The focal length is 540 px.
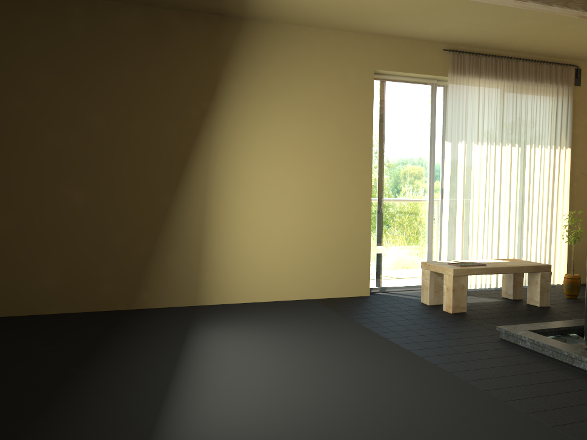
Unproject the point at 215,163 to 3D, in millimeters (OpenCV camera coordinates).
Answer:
(-719, -516, 4948)

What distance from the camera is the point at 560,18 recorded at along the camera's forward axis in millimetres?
4800

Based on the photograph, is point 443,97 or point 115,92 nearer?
point 115,92

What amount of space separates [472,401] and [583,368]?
1.01 m

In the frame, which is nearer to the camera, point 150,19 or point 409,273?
point 150,19

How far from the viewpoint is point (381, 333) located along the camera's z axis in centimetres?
406

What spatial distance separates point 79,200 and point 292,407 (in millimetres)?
2867

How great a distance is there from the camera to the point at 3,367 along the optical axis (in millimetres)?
3198

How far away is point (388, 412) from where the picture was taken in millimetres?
2604

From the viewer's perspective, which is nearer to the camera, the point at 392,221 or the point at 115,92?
the point at 115,92

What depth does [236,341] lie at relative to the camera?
3804 millimetres

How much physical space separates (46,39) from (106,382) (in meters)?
2.97

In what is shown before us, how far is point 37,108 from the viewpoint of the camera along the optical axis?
14.6 feet

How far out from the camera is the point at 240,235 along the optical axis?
5.06m

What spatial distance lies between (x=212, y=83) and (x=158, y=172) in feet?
3.11

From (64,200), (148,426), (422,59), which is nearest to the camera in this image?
(148,426)

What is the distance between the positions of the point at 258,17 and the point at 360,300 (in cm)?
285

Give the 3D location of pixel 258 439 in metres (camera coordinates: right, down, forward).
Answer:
(-0.15, 0.94, 2.31)

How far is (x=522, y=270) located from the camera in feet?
16.4

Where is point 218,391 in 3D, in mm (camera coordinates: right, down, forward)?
(-393, 906, 2850)

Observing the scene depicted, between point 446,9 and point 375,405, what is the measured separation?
11.4ft

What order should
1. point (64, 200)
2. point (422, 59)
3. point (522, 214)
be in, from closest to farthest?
point (64, 200)
point (422, 59)
point (522, 214)

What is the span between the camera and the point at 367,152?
545 cm
